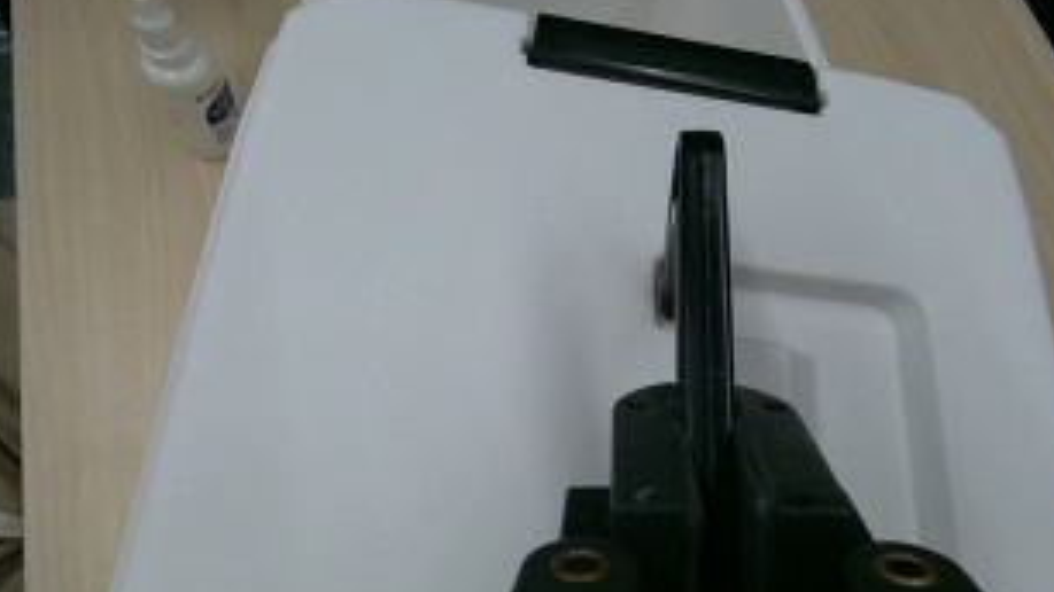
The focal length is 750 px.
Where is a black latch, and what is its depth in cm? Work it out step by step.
Position in the image: (673, 63)
Opposite edges: (529, 38), (817, 89)
Span in the image = √((817 - 529)² + (89 - 38)²) = 292 px
Real span ≈ 6.6 cm
Distance = focal length × real span / span in the image = 750 × 6.6 / 292 = 17.0 cm
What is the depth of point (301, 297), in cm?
11.5
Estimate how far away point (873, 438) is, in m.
0.139
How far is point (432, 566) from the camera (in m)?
0.099
